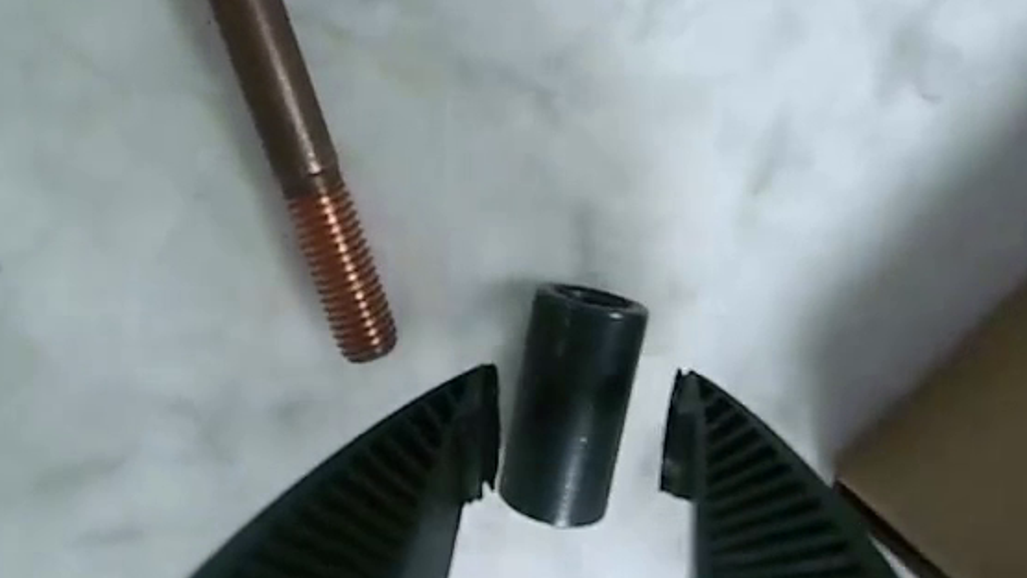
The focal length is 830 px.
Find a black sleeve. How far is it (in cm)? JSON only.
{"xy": [573, 366], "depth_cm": 11.5}
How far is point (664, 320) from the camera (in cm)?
13.2
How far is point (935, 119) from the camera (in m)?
0.130
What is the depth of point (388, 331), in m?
0.123
